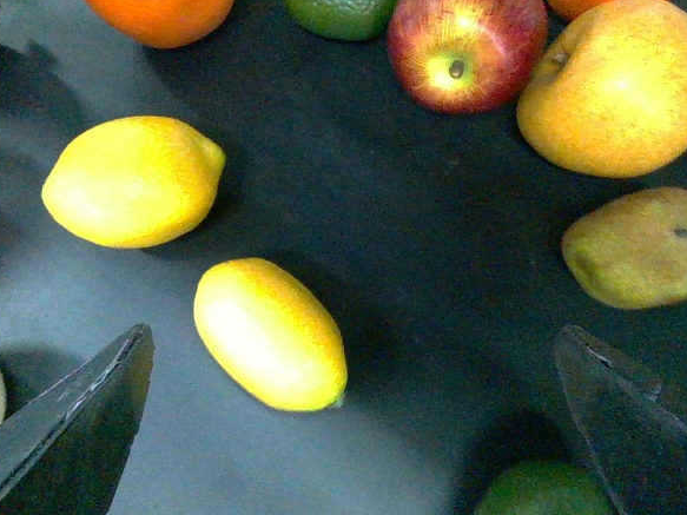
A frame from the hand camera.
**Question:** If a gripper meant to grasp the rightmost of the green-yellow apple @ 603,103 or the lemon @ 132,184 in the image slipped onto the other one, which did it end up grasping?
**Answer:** the lemon

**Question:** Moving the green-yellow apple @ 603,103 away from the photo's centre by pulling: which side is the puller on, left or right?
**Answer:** right

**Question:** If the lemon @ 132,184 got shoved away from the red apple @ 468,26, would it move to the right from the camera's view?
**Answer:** no

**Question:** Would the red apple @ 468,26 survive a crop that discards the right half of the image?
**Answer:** no

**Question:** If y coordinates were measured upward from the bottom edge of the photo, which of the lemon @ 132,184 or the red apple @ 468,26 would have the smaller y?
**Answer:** the lemon

